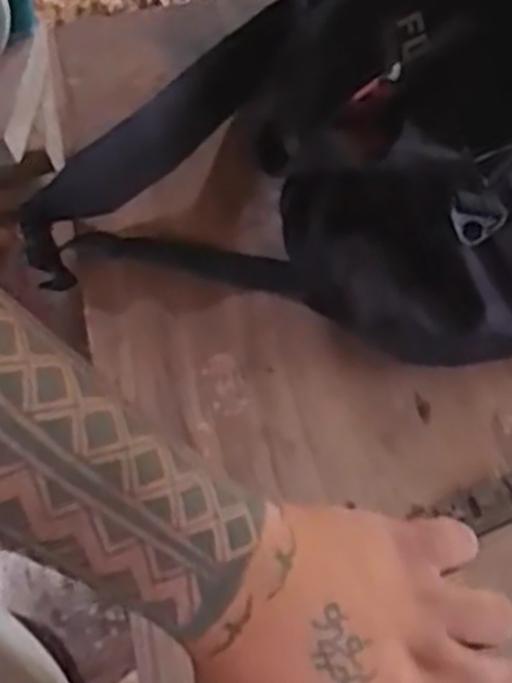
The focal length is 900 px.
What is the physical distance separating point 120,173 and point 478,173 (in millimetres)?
269

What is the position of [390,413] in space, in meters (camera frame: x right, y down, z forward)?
(0.093, 0.049, 0.625)

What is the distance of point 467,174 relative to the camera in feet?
1.876

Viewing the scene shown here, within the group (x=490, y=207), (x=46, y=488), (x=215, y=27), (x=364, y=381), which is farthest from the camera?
(x=215, y=27)

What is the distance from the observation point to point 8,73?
126.1cm

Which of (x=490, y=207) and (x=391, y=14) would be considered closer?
(x=490, y=207)

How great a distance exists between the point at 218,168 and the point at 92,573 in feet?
1.359

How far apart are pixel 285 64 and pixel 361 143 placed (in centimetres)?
9.0

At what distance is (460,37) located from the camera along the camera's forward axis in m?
0.636

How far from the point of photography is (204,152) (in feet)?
2.254

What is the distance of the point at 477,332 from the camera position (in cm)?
59.6

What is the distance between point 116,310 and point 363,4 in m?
0.290

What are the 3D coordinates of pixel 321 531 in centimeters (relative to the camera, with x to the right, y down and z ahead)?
(2.7, 7.5, 36.9)

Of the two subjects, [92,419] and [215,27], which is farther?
[215,27]

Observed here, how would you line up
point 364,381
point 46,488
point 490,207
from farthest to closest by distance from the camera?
point 364,381 > point 490,207 > point 46,488

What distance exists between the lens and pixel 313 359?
0.638 m

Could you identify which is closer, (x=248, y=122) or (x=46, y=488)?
(x=46, y=488)

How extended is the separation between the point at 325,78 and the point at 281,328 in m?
0.191

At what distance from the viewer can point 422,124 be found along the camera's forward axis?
640 millimetres

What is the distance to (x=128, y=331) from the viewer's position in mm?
646

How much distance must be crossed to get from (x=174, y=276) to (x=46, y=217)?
104mm

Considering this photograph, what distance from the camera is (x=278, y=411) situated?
63.6 centimetres

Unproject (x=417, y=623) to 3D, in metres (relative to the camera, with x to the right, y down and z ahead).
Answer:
(0.065, 0.112, 0.372)
